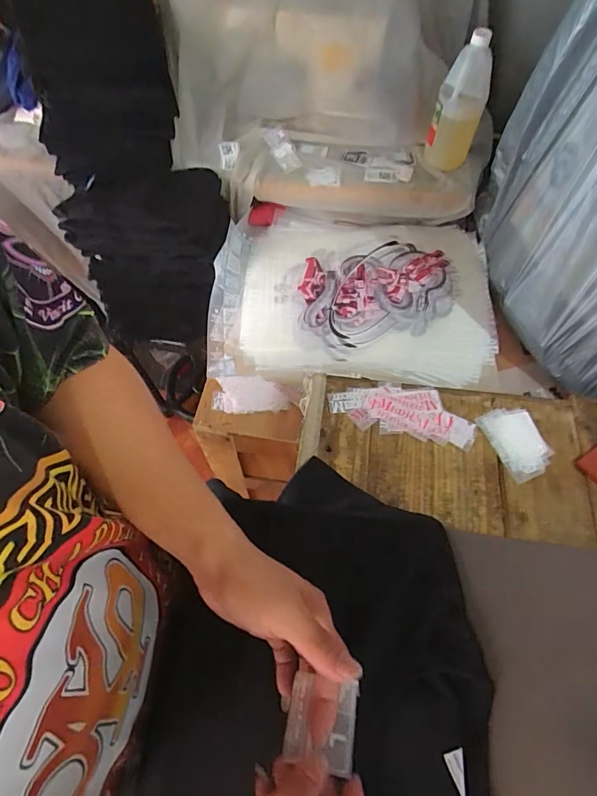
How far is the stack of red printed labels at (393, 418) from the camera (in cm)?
67.1
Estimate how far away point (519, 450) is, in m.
0.630
